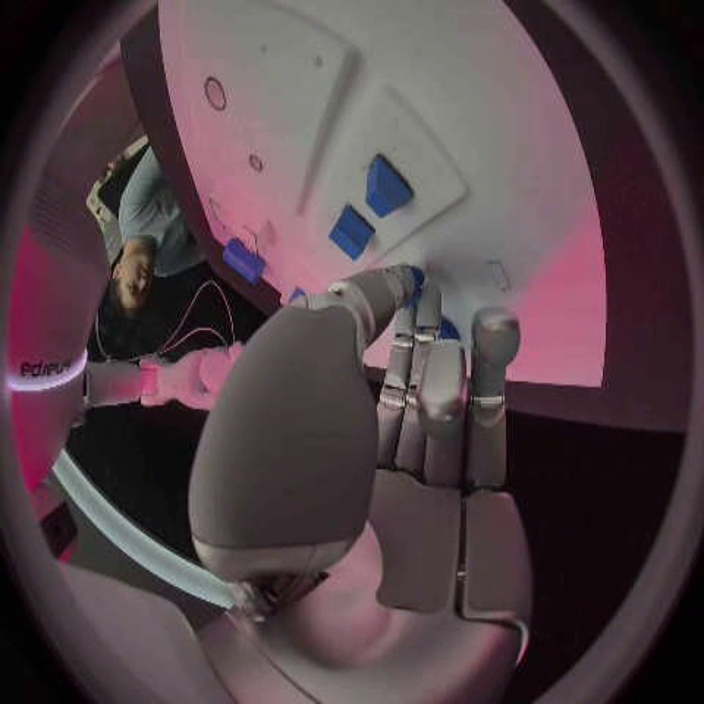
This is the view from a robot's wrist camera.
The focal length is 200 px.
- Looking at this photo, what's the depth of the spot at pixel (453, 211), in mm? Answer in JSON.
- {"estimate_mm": 87}
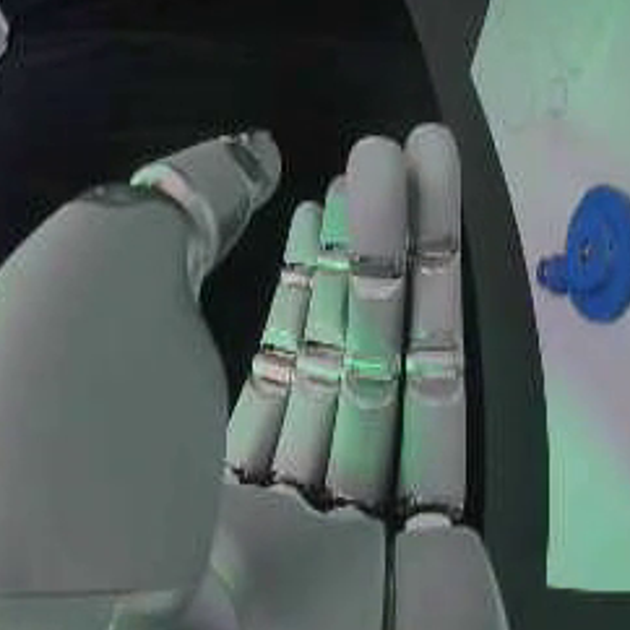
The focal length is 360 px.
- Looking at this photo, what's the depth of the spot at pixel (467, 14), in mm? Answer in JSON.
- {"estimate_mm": 362}
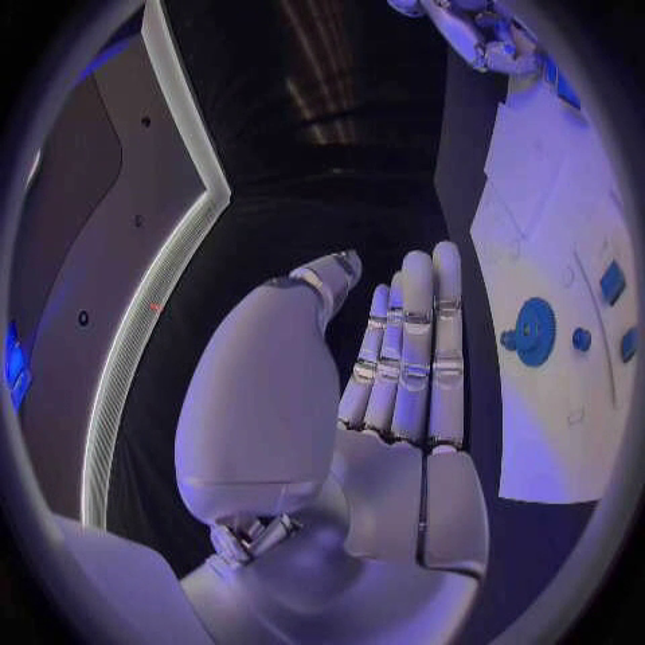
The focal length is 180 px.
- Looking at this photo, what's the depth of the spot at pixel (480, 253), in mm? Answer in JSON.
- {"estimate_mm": 251}
